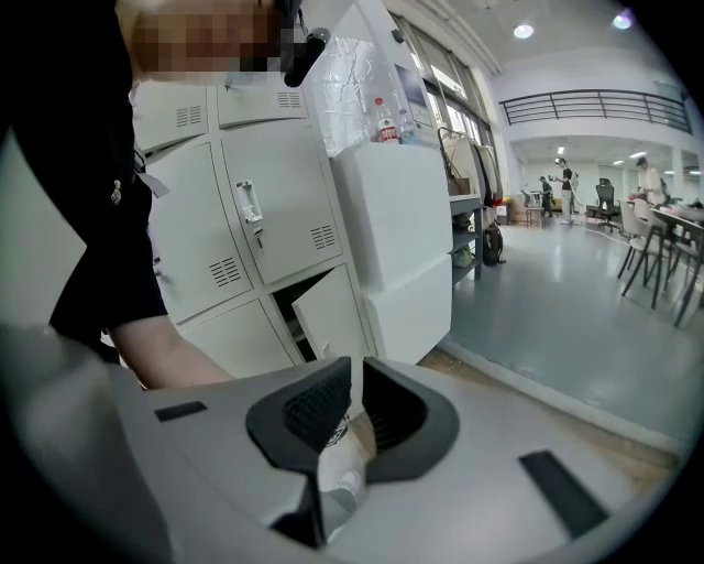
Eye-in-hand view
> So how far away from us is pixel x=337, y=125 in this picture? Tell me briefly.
The image puts pixel x=337, y=125 at a depth of 17.7 inches.
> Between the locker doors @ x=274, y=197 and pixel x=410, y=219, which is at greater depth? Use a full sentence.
Looking at the locker doors @ x=274, y=197 and pixel x=410, y=219, the one further back is pixel x=410, y=219.
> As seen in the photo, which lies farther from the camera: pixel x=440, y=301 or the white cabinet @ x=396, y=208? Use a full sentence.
As for pixel x=440, y=301 and the white cabinet @ x=396, y=208, the farther away is pixel x=440, y=301.
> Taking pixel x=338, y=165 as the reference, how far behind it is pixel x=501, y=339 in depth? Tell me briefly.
Relative to pixel x=338, y=165, pixel x=501, y=339 is further back by 10.9 inches.
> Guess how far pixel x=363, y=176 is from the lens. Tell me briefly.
The camera is separated from pixel x=363, y=176 by 17.5 inches.
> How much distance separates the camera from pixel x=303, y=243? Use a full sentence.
From the viewpoint of this photo, pixel x=303, y=243 is 17.9 inches away.
